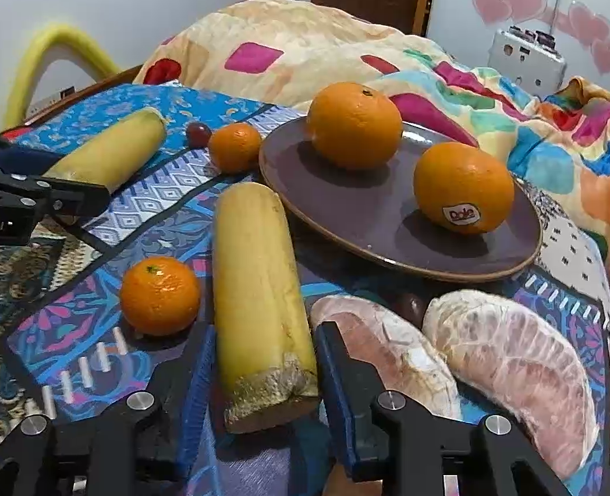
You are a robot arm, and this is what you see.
<question>What distance separates the point at (340,435) from the camera in cm?</question>
<answer>around 7.5cm</answer>
<question>How far back from the point at (479,298) is the brown plate at (365,222) along the optical axis in cm?</question>
<answer>around 5.5cm</answer>
<question>farther from camera: the point at (262,317) or the point at (27,70)?</question>
<answer>the point at (27,70)</answer>
